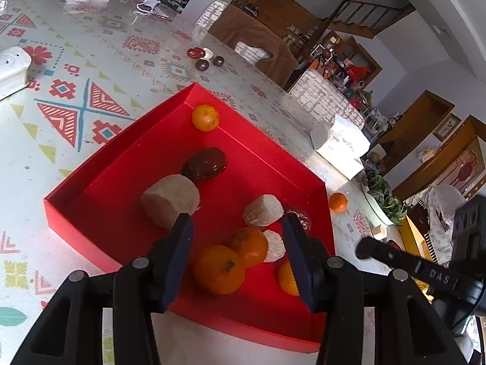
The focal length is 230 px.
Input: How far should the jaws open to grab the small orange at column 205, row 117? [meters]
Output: 0.033 meters.
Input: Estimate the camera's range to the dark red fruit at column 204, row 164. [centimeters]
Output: 20.1 centimeters.
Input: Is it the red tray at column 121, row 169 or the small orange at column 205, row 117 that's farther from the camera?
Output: The small orange.
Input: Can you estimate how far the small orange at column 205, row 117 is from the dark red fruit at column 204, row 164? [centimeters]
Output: 7.5 centimeters.
